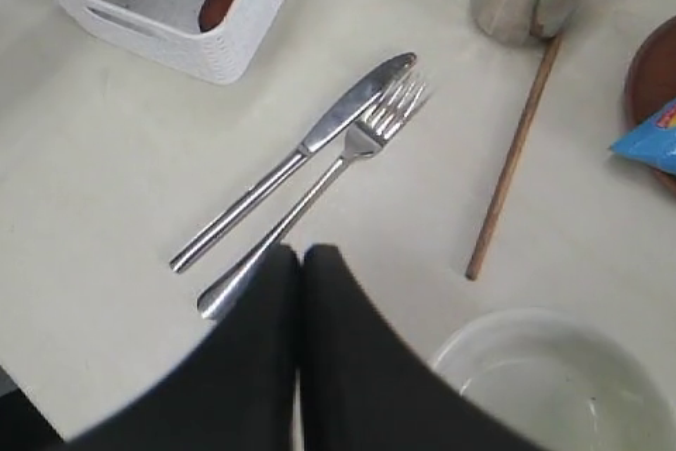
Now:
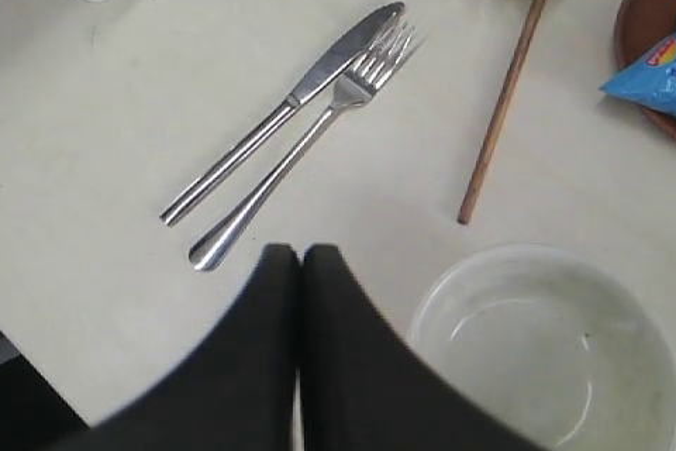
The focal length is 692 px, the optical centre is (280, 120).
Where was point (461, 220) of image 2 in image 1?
[469, 276]
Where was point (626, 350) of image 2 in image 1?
[632, 416]
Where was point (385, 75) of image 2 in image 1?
[394, 126]
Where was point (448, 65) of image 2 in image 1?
[458, 117]
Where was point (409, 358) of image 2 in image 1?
on the gripper
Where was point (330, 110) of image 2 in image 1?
[340, 160]
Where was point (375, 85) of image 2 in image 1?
[384, 136]
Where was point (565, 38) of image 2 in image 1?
[575, 94]
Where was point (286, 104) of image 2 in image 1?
[297, 153]
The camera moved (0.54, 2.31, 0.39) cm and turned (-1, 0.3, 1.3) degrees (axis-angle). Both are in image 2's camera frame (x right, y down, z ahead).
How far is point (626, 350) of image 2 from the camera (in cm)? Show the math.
Same point in image 1: (632, 416)
Lens distortion: small
Corrected for the turn = (632, 416) rotated by (1, -0.3, -1.3) degrees = (631, 393)
Parallax in y = 393 − 350 = 43 px
Pixels from centre = 393 − 120 = 273 px
Depth = (focal length × move down − pixels from centre × move ahead) ÷ parallax = (692 × 2.31 − 273 × 0.39) ÷ 43 = (1598.52 − 106.47) ÷ 43 = 1492.05 ÷ 43 = 34.7 cm
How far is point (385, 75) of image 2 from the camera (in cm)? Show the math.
Same point in image 1: (394, 126)
Lens distortion: small
Corrected for the turn = (394, 126) rotated by (1, -0.3, -1.3) degrees = (390, 111)
Parallax in y = 111 − 75 = 36 px
Pixels from centre = 111 − 120 = -9 px
Depth = (focal length × move down − pixels from centre × move ahead) ÷ parallax = (692 × 2.31 − (-9) × 0.39) ÷ 36 = (1598.52 − (-3.51)) ÷ 36 = 1602.03 ÷ 36 = 44.5 cm
